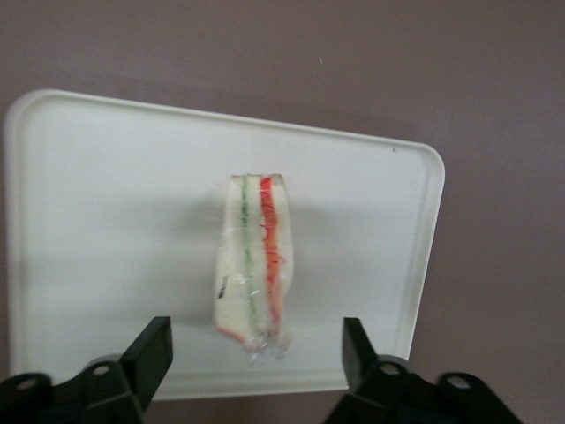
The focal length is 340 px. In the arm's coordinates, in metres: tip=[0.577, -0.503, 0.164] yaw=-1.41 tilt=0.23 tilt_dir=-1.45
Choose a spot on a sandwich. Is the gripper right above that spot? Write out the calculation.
Sandwich: at (252, 275)
Where the gripper would land: (238, 265)
Offset right in the image ≈ 0.009 m
Offset up in the image ≈ -0.007 m
Image right, in the arm's axes = (cos(yaw), sin(yaw)) = (cos(-1.41), sin(-1.41)) = (0.160, -0.987)
Image up, in the arm's axes = (-sin(yaw), cos(yaw)) = (0.987, 0.160)
Move = offset right * image right + offset up * image up = 0.009 * (0.160, -0.987) + (-0.007) * (0.987, 0.160) = (-0.005, -0.010) m
Target = tip + move = (0.577, -0.503) + (-0.005, -0.010) = (0.572, -0.513) m
Distance to move = sqrt((-0.005)^2 + (-0.010)^2) = 0.011 m
Lined up (within 0.02 m)? 0.011 < 0.02, so yes
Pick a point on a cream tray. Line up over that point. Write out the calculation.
Cream tray: at (106, 222)
Where the gripper would land: (238, 265)
Offset right in the image ≈ -0.103 m
Offset up in the image ≈ 0.028 m
Image right, in the arm's axes = (cos(yaw), sin(yaw)) = (cos(-1.41), sin(-1.41)) = (0.160, -0.987)
Image up, in the arm's axes = (-sin(yaw), cos(yaw)) = (0.987, 0.160)
Move = offset right * image right + offset up * image up = -0.103 * (0.160, -0.987) + 0.028 * (0.987, 0.160) = (0.011, 0.106) m
Target = tip + move = (0.577, -0.503) + (0.011, 0.106) = (0.588, -0.397) m
Distance to move = sqrt(0.011^2 + 0.106^2) = 0.107 m
Lined up to begin with (within 0.02 m)? 0.107 >= 0.02, so no
